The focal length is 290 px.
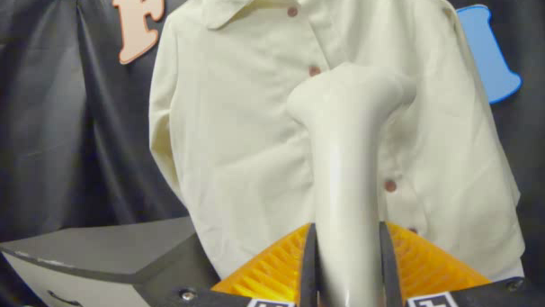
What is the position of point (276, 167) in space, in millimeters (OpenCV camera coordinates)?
(4, 19, 355)

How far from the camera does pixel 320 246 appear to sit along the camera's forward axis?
5.16 inches

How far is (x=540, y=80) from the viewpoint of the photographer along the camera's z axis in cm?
51.3

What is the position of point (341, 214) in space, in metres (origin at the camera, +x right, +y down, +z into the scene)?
(0.030, 0.033, 0.133)

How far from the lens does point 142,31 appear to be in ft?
2.529

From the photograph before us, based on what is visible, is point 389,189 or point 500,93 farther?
point 500,93

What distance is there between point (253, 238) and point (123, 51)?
0.774 meters

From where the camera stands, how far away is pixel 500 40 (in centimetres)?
55.7

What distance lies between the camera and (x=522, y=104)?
0.547 meters

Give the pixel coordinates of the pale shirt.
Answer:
(245, 125)

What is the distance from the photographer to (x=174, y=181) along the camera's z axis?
0.402 metres

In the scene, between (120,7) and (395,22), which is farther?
(120,7)

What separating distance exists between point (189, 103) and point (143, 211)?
0.588m

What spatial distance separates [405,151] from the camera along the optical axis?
0.324 meters

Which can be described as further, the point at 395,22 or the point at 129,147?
the point at 129,147

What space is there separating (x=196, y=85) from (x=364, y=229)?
0.324 m

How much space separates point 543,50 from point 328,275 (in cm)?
85.9

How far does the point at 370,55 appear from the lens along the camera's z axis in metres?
0.334

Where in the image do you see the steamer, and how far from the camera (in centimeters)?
(345, 170), 14.1 centimeters
